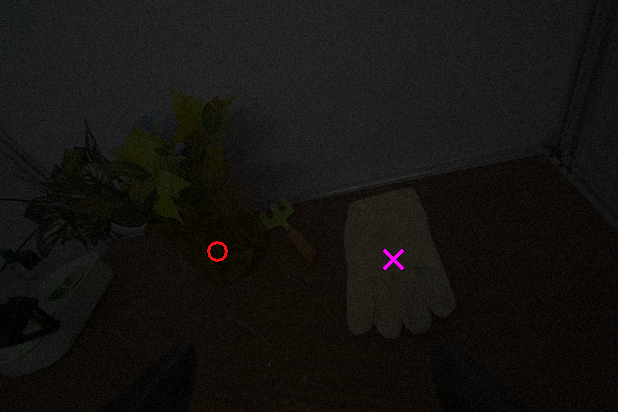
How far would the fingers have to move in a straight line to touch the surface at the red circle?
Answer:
38.6 cm
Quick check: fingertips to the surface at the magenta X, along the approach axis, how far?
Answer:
25.1 cm
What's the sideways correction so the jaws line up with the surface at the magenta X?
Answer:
right: 13.0 cm
